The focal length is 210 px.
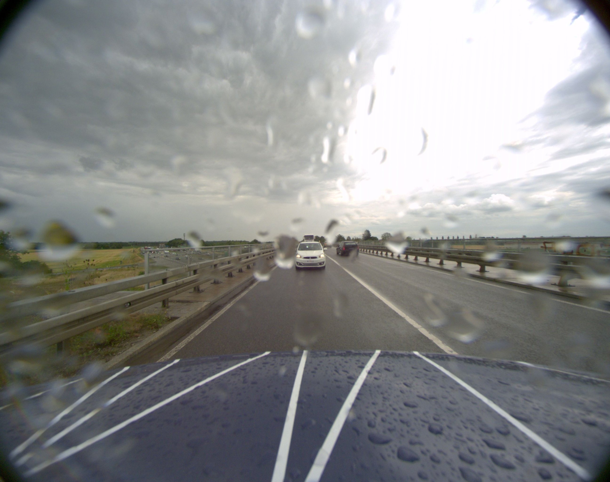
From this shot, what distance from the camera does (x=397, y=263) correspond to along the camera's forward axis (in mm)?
13648

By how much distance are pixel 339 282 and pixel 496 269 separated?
5.48 m

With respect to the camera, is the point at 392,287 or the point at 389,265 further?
the point at 389,265

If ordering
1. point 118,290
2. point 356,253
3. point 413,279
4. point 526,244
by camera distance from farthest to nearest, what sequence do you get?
point 356,253, point 526,244, point 413,279, point 118,290

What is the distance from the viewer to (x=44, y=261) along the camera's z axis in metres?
67.5

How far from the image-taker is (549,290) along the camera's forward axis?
588 centimetres

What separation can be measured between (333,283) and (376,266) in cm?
546

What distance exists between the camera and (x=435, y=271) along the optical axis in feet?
32.4

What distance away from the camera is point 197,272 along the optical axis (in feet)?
20.1

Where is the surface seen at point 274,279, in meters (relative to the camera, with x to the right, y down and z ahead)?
(-1.35, 1.58, 9.26)

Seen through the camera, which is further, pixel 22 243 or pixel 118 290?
pixel 22 243

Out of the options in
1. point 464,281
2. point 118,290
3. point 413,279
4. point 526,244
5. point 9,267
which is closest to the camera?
point 118,290

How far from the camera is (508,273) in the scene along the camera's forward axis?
335 inches

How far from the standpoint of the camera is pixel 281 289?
7.49 meters

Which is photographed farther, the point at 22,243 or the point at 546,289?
the point at 22,243

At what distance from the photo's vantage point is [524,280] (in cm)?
708

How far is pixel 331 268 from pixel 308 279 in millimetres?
3499

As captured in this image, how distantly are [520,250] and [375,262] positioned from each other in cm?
704

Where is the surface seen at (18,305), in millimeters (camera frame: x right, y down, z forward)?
(-47796, 10344, 35509)

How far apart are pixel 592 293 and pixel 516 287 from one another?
1349 millimetres

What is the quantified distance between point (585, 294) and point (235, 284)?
1004 centimetres

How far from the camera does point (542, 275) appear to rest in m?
6.02

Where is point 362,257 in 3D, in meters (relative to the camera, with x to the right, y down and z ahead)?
(4.79, 1.22, 18.23)
